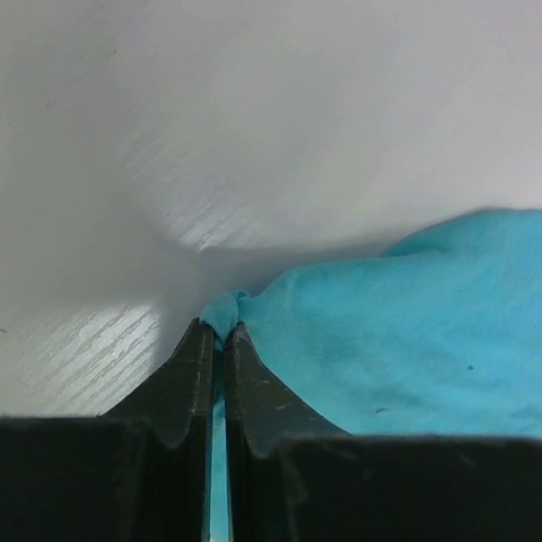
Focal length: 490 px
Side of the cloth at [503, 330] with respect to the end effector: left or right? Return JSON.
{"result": "right"}

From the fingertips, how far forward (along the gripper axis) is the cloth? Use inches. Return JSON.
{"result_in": 1.4}

